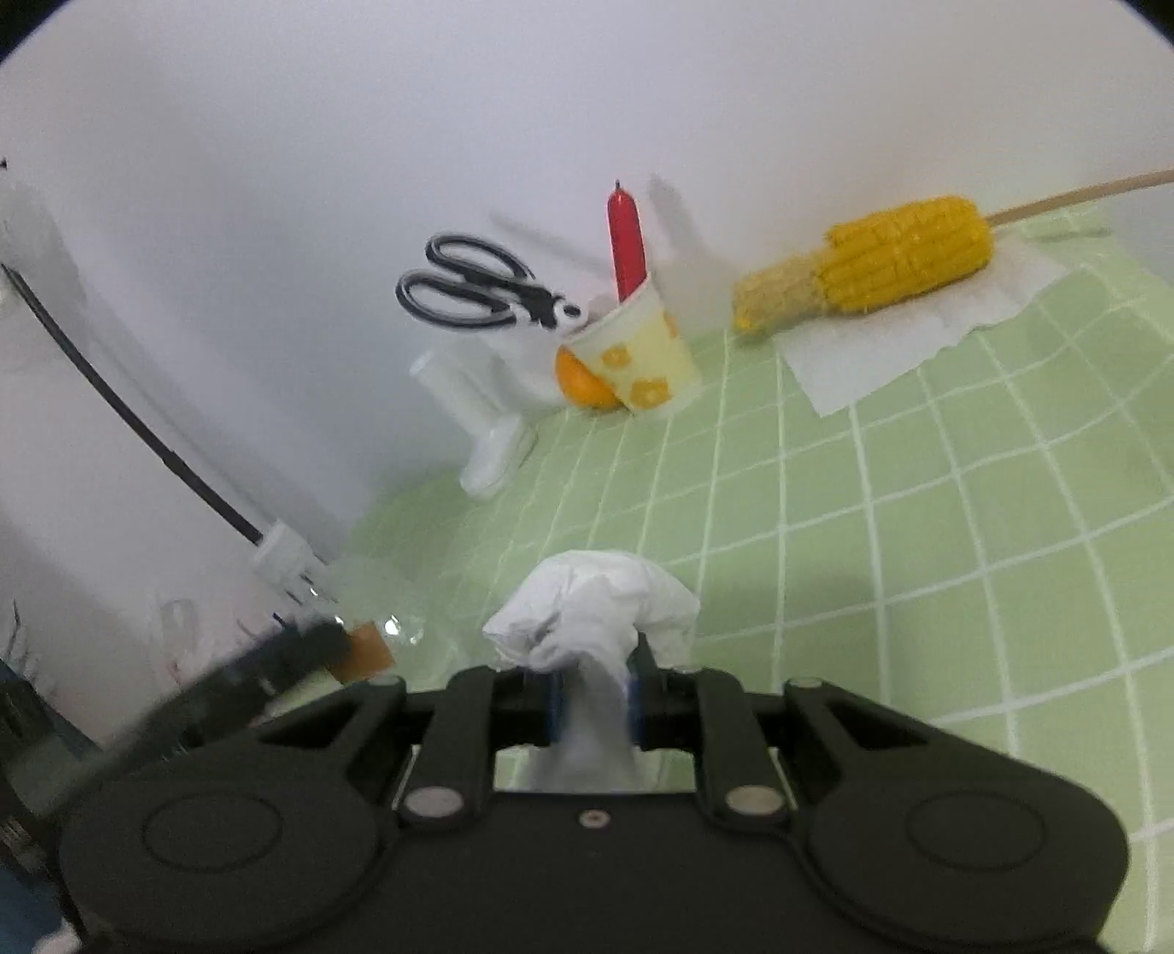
How far off is the white tissue at [841, 359] from whoever took this picture?
[1] 26 centimetres
[2] 12 centimetres
[3] 17 centimetres
[4] 39 centimetres
-> [1]
Does a 8.8 centimetres opening suffice to grasp the flowered paper cup across its width?
[1] No
[2] Yes
-> [2]
